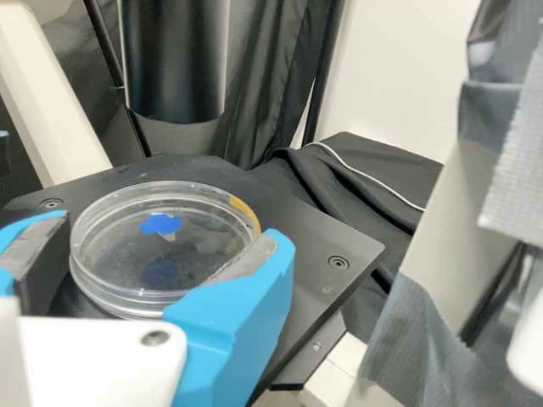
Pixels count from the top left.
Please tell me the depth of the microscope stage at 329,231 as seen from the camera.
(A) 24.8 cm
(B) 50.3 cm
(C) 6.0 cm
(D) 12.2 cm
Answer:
A
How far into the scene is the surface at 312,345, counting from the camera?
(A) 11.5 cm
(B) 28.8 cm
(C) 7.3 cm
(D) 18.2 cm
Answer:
D
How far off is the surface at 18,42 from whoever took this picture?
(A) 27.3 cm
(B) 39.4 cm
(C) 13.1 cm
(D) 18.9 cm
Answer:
A
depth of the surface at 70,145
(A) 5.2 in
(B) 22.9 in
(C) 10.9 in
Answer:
C
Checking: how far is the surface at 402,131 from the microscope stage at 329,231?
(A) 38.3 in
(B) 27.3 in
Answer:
B
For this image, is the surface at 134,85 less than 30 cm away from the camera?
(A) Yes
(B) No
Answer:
A
